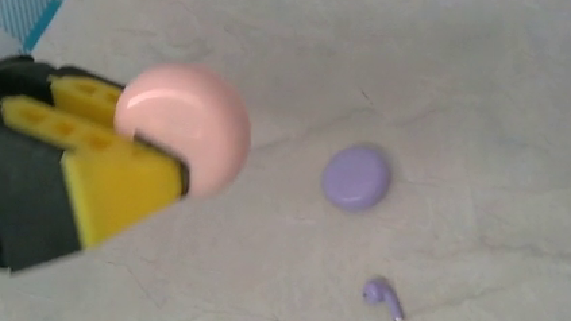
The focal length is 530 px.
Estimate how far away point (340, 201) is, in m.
0.386
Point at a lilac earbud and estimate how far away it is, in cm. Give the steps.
Position in the image: (377, 290)
Opposite edges: (367, 282), (403, 317)
Size in pixels = sqrt((403 - 367)**2 + (317 - 282)**2) = 50 px
Actual size ~ 3.2 cm
Distance from the camera = focal length * actual size / size in pixels = 530 * 3.2 / 50 = 33.9 cm
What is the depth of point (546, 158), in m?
0.345
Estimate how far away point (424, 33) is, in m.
0.430
